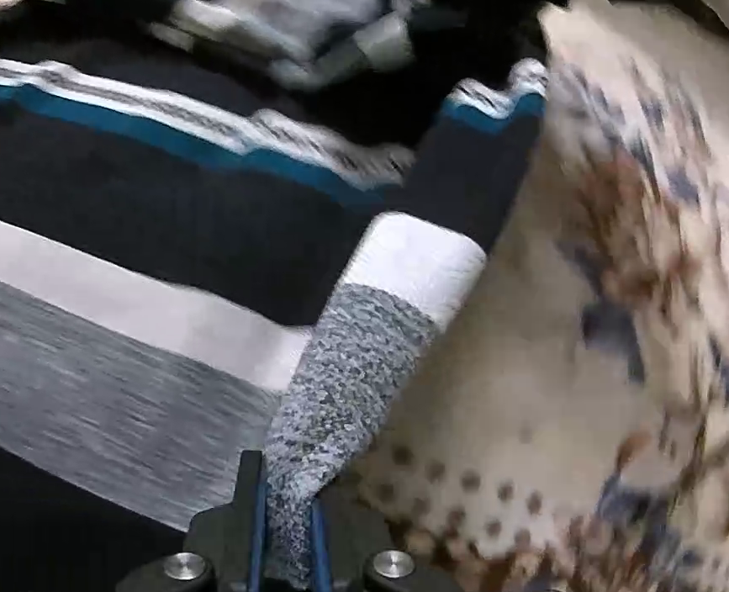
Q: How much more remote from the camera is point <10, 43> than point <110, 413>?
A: 0.050 metres
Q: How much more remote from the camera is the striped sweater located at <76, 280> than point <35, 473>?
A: 0.029 metres
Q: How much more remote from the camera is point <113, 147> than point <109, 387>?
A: 0.036 metres
